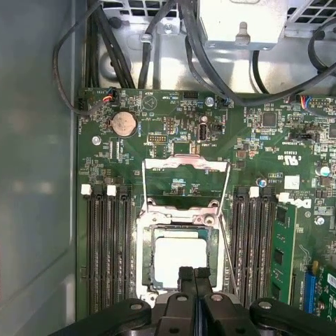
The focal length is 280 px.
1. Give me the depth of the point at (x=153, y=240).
approx. 9.3 inches
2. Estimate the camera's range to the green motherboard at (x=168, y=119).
approx. 9.3 inches
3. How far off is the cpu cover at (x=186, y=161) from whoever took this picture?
approx. 9.0 inches
